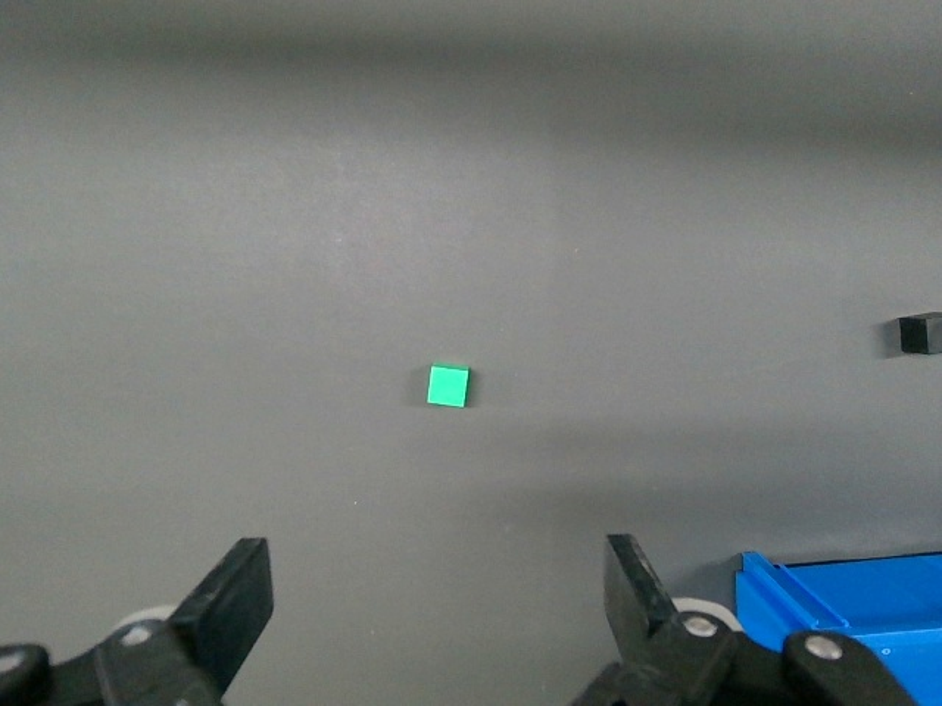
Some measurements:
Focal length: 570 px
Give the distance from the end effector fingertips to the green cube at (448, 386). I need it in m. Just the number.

0.399

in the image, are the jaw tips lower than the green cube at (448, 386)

yes

